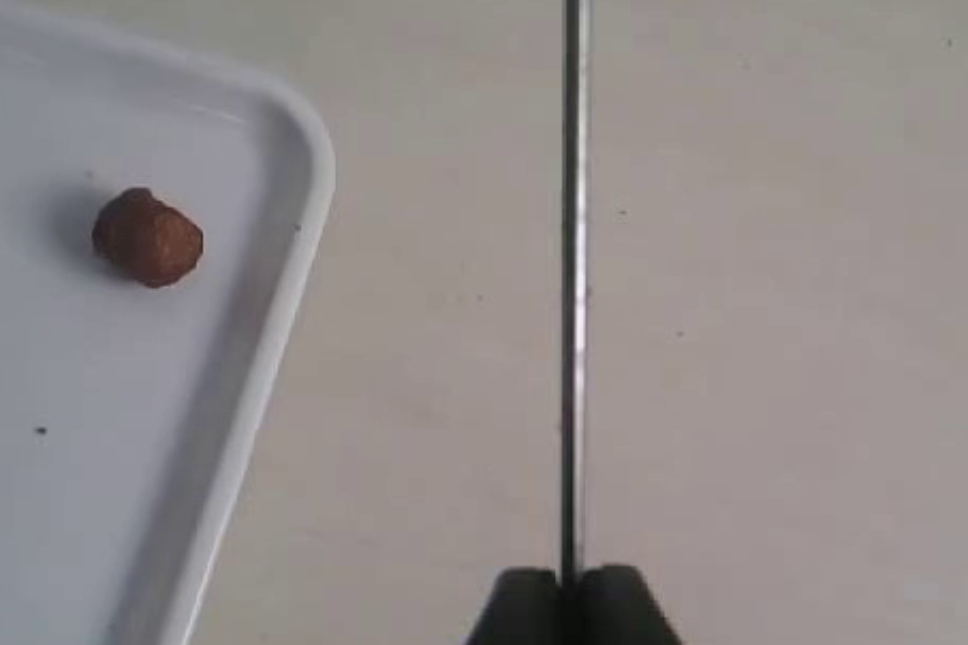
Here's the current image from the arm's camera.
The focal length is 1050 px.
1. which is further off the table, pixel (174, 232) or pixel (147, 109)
Pixel (174, 232)
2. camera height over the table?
0.279 m
